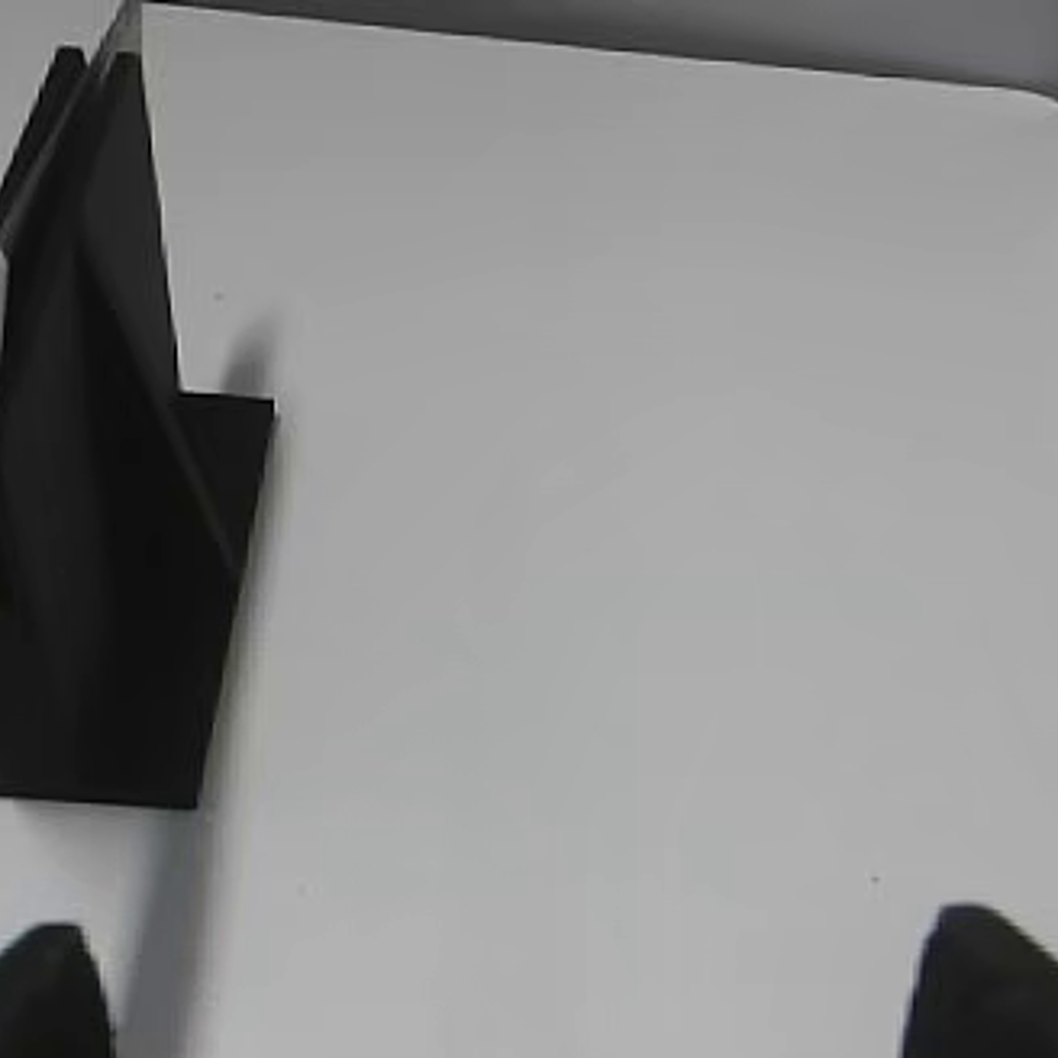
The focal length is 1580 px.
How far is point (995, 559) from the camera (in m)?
0.484
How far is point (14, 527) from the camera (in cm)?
33.4
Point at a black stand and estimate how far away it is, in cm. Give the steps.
Position in the image: (101, 514)
Edges: (44, 798), (154, 196)
Span in pixels = √((154 - 44)² + (798 - 196)²) = 612 px
Physical span ≈ 16.8 cm
Depth = focal length · physical span / span in pixels = 1580 · 16.8 / 612 = 43.4 cm
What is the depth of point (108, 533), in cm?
40.6
